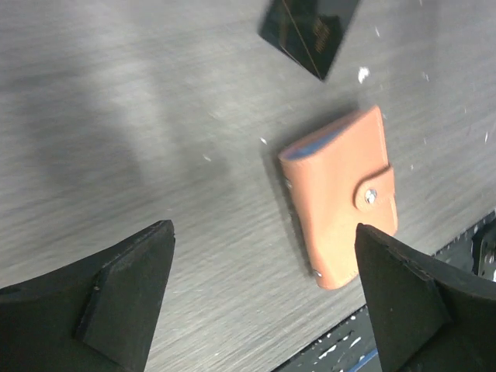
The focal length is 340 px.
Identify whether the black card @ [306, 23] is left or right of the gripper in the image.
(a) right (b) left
(a) right
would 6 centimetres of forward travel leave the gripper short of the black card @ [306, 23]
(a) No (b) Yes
(b) Yes
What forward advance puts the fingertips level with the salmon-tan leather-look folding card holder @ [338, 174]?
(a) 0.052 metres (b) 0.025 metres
(a) 0.052 metres
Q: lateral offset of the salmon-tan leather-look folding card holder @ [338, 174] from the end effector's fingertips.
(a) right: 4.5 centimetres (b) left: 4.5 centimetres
(a) right: 4.5 centimetres
